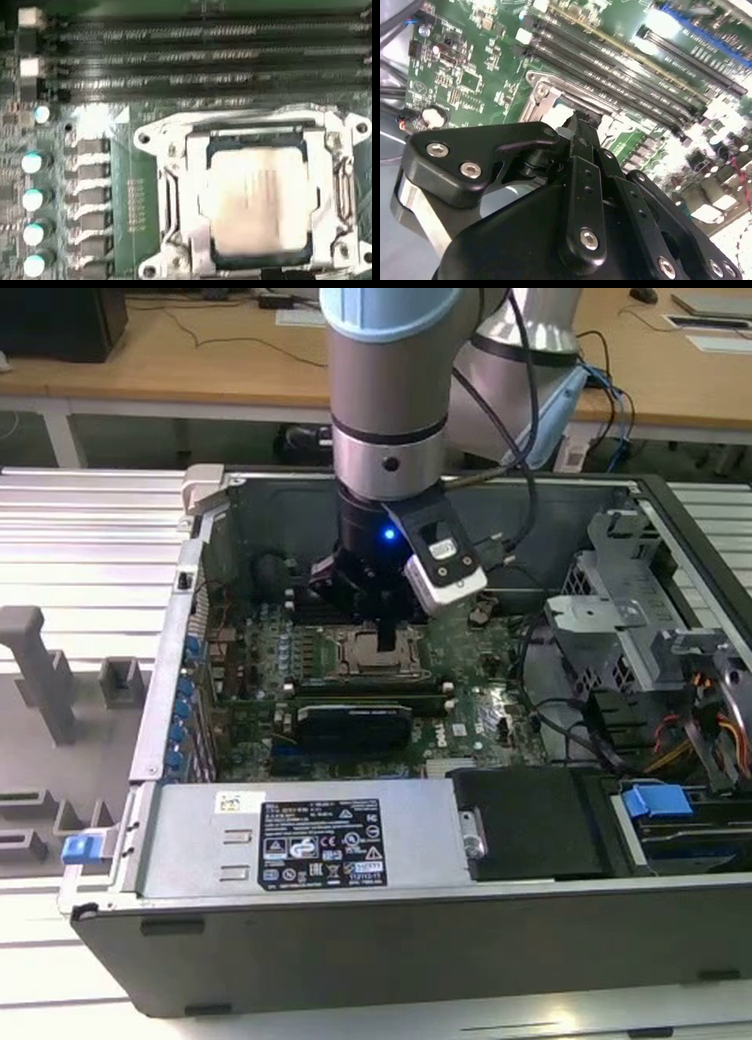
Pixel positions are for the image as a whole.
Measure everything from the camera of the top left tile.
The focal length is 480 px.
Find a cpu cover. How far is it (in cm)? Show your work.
Location: (338, 191)
Opposite edges: (253, 114), (259, 267)
Apparent size = sqrt((259 - 253)^2 + (267 - 114)^2) = 153 px
Real size ≈ 6.4 cm
Distance from the camera = focal length * real size / apparent size = 480 * 6.4 / 153 = 20.1 cm
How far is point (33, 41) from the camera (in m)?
0.187
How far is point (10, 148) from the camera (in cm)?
20.0
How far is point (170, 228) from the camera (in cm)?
19.8
